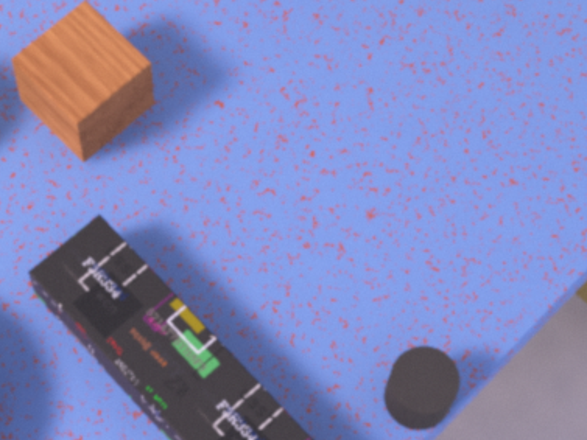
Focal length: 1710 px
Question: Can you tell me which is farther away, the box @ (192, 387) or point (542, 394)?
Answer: Point (542, 394).

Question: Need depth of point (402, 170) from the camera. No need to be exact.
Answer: Roughly 0.98 metres.

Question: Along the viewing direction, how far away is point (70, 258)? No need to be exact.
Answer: Roughly 0.91 metres.

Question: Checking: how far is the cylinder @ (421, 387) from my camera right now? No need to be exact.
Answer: Roughly 0.90 metres.

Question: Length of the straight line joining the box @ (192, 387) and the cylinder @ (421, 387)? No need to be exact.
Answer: Roughly 0.12 metres.

